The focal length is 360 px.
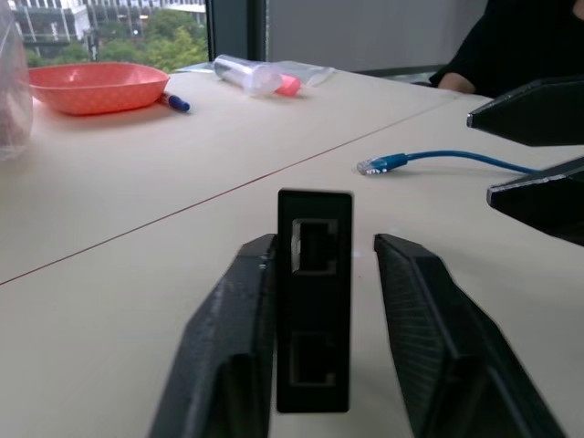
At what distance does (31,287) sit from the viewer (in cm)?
17.6

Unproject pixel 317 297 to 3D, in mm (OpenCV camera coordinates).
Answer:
(6, 20, 92)

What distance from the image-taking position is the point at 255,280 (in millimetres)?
74

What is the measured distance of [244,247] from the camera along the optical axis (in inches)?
3.58

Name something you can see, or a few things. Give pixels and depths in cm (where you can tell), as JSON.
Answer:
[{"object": "small black box", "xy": [314, 301], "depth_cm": 9.2}, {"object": "pen", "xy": [176, 102], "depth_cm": 45.3}, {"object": "blue Ethernet cable", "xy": [455, 153]}]

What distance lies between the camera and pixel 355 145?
0.372 m

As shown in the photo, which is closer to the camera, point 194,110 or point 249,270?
point 249,270

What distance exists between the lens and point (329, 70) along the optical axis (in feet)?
2.332

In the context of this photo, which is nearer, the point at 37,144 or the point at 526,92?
the point at 526,92

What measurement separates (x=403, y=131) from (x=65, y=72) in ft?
1.478

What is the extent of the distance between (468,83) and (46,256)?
2.981ft

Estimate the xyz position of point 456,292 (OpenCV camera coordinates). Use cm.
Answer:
(3.2, 1.4, 7.0)

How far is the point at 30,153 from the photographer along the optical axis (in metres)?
0.315

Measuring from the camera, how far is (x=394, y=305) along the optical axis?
0.271 ft

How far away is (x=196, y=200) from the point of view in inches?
10.04

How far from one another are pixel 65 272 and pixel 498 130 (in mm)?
215

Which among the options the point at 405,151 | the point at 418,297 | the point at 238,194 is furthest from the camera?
the point at 405,151

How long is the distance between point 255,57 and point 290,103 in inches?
14.95
